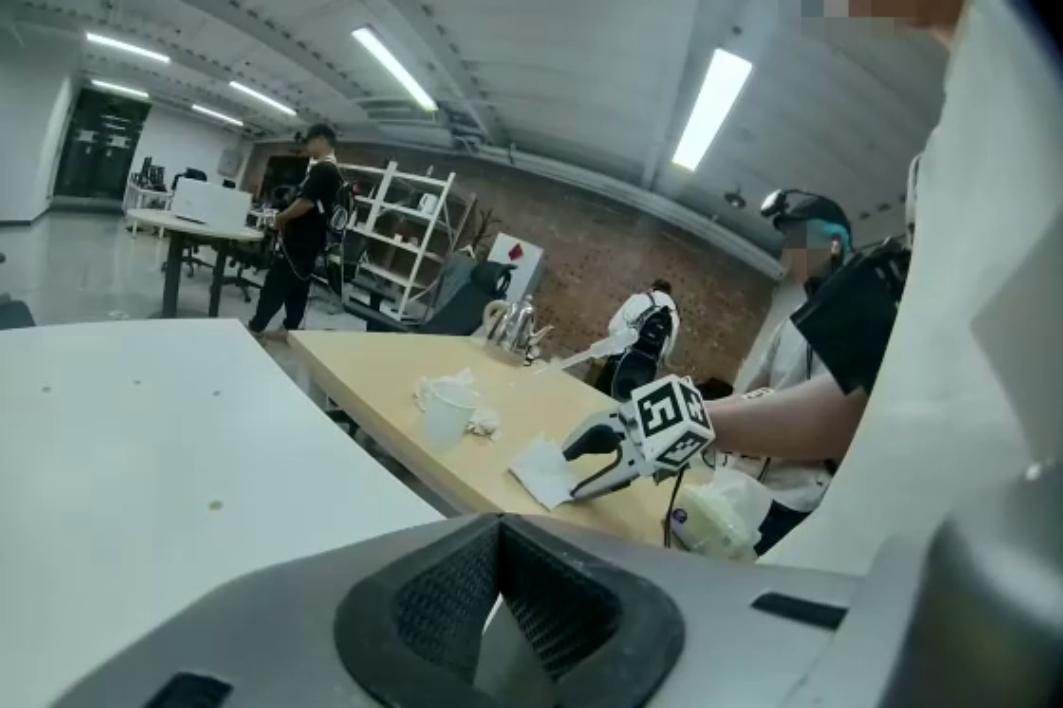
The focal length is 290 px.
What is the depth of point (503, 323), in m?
0.959
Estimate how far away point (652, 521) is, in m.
0.395
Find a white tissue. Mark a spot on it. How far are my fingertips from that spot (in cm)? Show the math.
Where the fingertips would meet: pixel (512, 508), depth: about 11.0 cm
White tissue: pixel (538, 467), depth: about 39.8 cm
Forward = object depth - fingertip depth = 39.8 - 11.0 = 28.8 cm
Right of the fingertips: about 5.6 cm
Down from the fingertips: about 7.7 cm
Total distance = sqrt(forward^2 + right^2 + down^2) = sqrt(28.8^2 + 5.6^2 + 7.7^2) = 30.3 cm
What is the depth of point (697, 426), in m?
0.258
